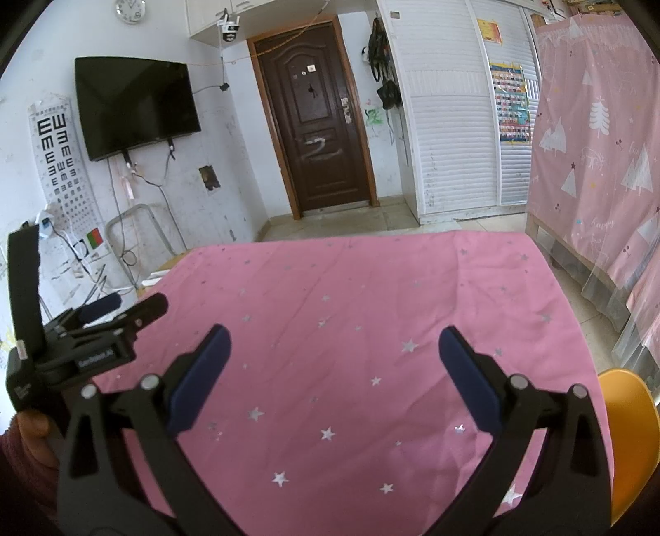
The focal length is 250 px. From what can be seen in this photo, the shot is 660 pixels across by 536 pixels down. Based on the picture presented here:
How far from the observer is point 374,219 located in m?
2.267

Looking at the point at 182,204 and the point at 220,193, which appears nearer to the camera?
the point at 182,204

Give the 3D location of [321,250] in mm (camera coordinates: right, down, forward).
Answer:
(-19, -14, 345)

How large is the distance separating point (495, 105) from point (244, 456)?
2252mm

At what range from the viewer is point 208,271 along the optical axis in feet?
1.207

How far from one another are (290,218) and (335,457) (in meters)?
2.695

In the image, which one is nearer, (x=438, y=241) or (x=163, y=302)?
(x=163, y=302)

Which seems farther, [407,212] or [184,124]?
[407,212]

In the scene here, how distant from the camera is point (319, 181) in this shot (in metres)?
2.503

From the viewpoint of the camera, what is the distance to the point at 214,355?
0.088 meters

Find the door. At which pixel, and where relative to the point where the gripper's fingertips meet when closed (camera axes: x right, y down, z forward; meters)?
(320, 124), offset (-0.145, -1.361, 2.082)

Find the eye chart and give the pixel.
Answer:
[58,161]

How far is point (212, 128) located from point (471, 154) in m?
2.049

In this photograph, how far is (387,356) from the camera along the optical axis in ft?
0.592

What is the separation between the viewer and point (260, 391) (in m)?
0.171

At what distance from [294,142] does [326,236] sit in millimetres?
1036

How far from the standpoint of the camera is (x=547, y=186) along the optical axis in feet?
3.394

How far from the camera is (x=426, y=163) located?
1724 mm

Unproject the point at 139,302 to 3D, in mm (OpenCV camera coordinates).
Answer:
(-147, 32, 148)
